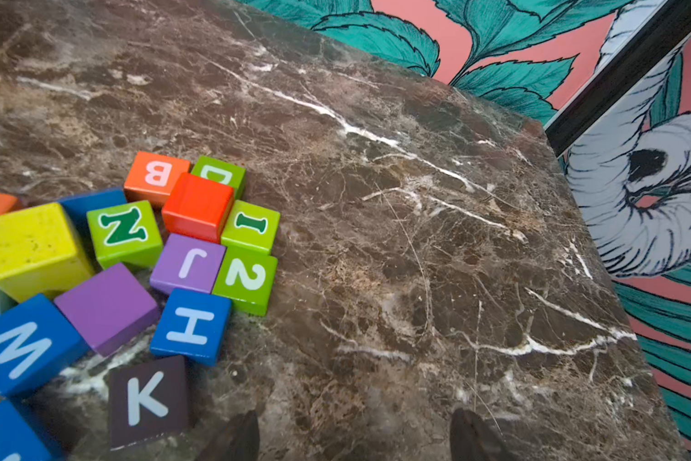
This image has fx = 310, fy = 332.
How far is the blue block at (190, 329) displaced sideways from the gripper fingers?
left: 7.8 cm
